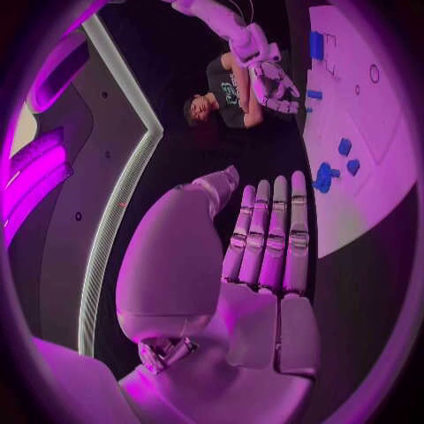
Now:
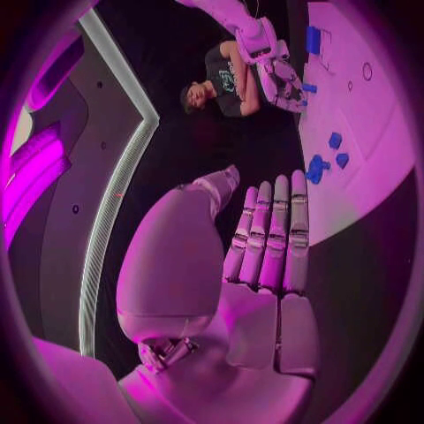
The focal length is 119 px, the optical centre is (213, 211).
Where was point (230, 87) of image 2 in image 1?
[232, 99]
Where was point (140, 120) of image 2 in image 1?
[144, 131]
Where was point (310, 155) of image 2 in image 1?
[317, 163]
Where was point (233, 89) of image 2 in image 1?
[236, 102]
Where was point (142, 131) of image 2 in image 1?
[146, 141]
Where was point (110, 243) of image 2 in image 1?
[112, 252]
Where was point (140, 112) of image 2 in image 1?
[144, 123]
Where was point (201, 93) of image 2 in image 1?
[204, 106]
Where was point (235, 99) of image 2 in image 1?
[238, 111]
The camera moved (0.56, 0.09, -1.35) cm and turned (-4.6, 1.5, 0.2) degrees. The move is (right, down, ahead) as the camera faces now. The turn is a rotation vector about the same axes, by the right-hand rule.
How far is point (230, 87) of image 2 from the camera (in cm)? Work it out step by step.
In image 1: (232, 99)
Lens distortion: too large to triangulate
Depth by eye ≈ 68.1 cm
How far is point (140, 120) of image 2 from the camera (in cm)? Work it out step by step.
In image 1: (144, 131)
Lens distortion: too large to triangulate
Depth by eye ≈ 132.1 cm
